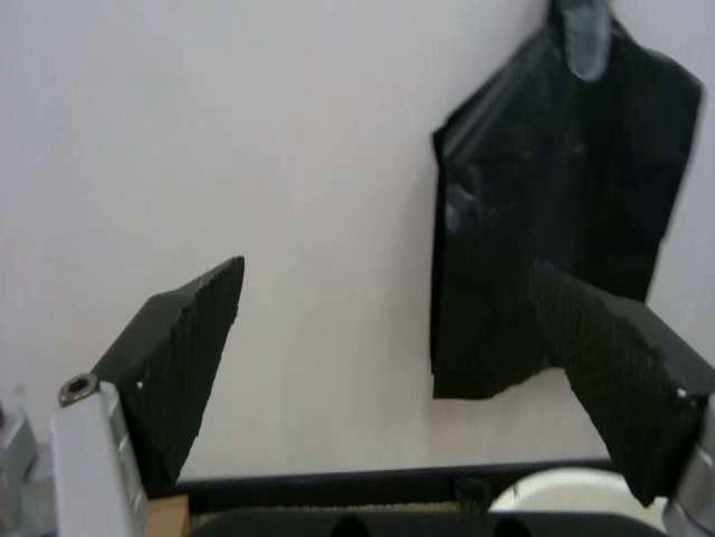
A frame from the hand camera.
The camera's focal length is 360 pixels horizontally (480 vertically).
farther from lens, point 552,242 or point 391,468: Point 391,468
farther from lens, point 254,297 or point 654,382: Point 254,297
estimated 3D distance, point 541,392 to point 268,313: 43.3 cm
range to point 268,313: 50.4 cm
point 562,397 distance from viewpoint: 57.9 cm
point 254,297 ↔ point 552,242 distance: 40.0 cm
